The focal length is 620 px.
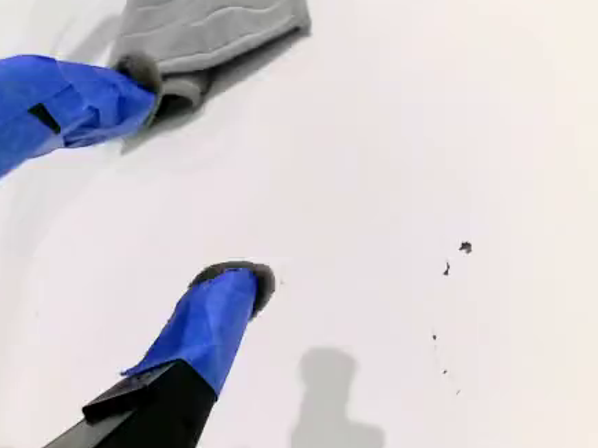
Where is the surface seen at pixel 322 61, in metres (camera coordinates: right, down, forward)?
(0.011, -0.075, 0.284)

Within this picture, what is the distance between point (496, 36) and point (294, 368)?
0.463ft

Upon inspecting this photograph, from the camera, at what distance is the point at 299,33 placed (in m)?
0.306

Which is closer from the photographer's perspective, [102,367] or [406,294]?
[406,294]

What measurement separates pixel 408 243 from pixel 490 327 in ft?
0.136

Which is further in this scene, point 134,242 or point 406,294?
point 134,242

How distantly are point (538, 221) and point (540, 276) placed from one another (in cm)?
1.8

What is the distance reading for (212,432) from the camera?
0.213 meters

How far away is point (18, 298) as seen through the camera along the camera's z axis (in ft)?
1.089

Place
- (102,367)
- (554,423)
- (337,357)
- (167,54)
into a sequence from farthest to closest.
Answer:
(167,54) > (102,367) > (337,357) > (554,423)

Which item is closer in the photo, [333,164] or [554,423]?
[554,423]

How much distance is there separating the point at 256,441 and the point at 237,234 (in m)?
0.087

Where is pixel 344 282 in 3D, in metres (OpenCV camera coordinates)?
(0.016, 0.020, 0.213)

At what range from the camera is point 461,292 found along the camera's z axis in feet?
0.611

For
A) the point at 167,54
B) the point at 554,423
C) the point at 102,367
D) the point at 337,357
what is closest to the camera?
the point at 554,423

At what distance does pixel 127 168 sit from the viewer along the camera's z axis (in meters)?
0.335

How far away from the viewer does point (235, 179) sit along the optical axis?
0.277 metres

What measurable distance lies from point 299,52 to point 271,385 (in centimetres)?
16.3

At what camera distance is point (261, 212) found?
0.256 meters

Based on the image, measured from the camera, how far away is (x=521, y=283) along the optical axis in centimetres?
17.7

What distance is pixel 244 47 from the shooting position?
0.318 m

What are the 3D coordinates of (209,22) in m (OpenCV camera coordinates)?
(-0.050, -0.112, 0.344)

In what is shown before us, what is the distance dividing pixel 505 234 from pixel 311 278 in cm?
6.9
